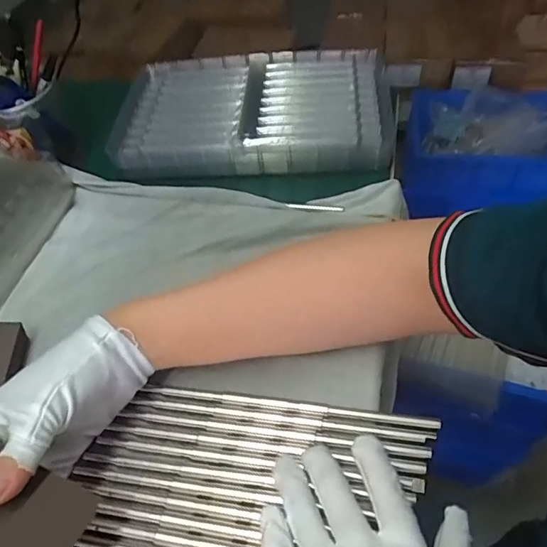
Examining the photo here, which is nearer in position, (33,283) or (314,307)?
(314,307)

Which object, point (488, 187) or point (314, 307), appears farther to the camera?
point (488, 187)

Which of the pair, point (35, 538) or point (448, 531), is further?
point (448, 531)

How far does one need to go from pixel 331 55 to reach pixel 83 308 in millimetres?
389

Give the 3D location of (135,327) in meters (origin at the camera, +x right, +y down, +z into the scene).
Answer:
(-0.090, 0.035, 0.316)

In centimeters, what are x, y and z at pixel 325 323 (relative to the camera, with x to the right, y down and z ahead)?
(3.5, 3.3, 32.2)

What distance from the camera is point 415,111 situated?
49.27 inches

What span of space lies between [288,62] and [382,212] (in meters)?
0.237

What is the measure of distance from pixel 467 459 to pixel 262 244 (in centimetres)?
68.3

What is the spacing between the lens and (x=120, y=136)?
50.5 cm

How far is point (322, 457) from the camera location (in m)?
0.293

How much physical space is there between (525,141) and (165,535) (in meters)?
1.361

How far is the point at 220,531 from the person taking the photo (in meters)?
0.287

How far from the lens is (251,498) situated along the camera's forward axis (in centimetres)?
29.6

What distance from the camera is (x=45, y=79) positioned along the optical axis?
464mm

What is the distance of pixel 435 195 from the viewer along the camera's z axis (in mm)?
1290

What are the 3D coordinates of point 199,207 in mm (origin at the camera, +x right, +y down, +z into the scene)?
(-68, -60, 444)

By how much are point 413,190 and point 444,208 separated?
4.29 inches

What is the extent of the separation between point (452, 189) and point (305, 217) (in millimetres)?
970

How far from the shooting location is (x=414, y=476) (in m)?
0.295

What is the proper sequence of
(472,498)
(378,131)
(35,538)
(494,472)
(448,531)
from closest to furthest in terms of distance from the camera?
(35,538) < (448,531) < (378,131) < (494,472) < (472,498)

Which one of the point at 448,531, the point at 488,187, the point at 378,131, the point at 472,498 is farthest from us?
the point at 488,187

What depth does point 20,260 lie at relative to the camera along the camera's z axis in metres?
0.434
